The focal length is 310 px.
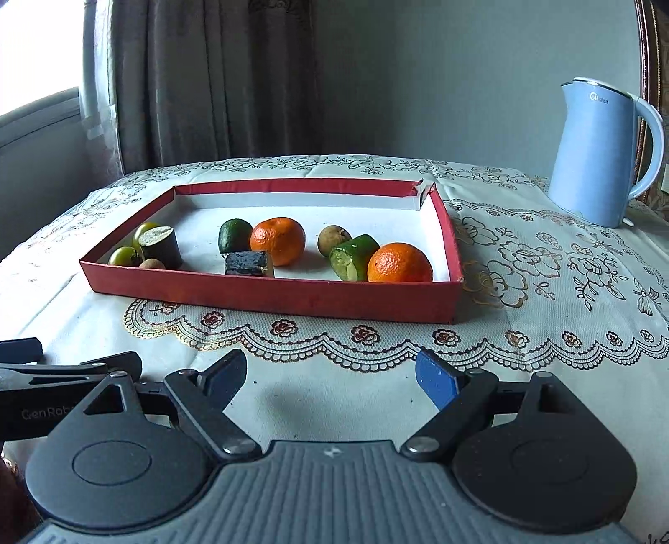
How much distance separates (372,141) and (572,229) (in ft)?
3.068

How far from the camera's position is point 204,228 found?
31.5cm

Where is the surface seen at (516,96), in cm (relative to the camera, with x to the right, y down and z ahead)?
(59.5, -58.5, 75.2)

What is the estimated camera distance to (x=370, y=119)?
1083 mm

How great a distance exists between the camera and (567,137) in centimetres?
35.7

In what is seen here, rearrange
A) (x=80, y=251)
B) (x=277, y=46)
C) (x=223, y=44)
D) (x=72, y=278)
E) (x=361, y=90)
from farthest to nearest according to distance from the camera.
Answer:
(x=361, y=90) → (x=277, y=46) → (x=223, y=44) → (x=80, y=251) → (x=72, y=278)

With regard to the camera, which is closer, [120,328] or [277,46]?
[120,328]

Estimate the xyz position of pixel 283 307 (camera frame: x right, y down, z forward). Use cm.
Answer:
(-3.1, 1.9, 20.2)

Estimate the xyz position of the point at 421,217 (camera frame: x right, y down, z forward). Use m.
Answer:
(0.097, -0.065, 0.325)

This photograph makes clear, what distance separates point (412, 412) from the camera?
0.145m

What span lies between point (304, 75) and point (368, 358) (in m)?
1.265

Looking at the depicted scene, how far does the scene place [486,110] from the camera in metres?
0.837

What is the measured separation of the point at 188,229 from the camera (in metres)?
0.316

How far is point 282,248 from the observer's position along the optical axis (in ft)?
0.784

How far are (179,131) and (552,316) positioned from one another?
879 mm

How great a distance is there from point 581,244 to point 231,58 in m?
0.979

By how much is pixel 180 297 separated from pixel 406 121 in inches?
41.99

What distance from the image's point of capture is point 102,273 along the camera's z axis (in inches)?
8.23

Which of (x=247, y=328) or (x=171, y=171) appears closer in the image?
(x=247, y=328)

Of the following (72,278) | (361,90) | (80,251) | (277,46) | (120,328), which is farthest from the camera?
(361,90)

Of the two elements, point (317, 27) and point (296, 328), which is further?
point (317, 27)

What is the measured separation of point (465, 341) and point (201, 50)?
3.096ft

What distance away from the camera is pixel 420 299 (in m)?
0.184
